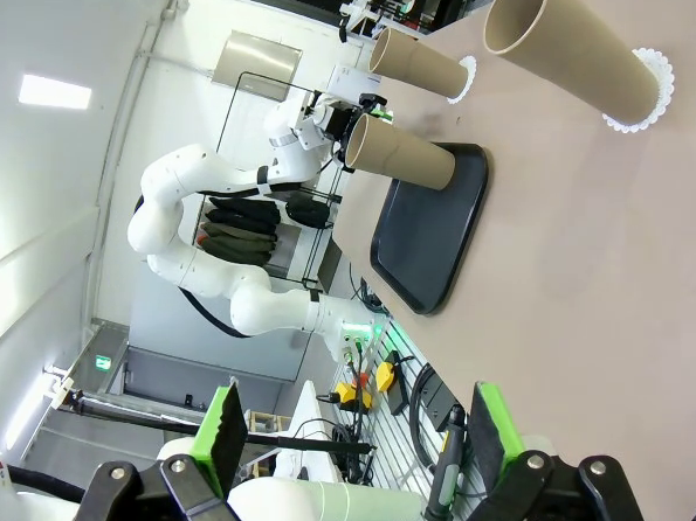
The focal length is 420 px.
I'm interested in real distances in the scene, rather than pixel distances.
The spot at column 281, row 395 and the spot at column 645, row 348 are 16.5 feet apart.
Relative to the camera, the spot at column 7, row 359 sits at a depth of 7.5 feet.
In this image, the depth of the spot at column 252, row 140 is roughly 13.4 feet.
Going straight from the spot at column 641, row 50 to the spot at column 314, row 340 covers 14.1 feet.
Along the camera's viewing axis, the spot at column 314, row 340 is 14.5 feet out.
Measured in 3D, the distance from the spot at column 252, row 140 to the spot at column 7, row 359 is 9.8 feet.
The photo places the spot at column 281, row 395 at a depth of 16.1 feet.
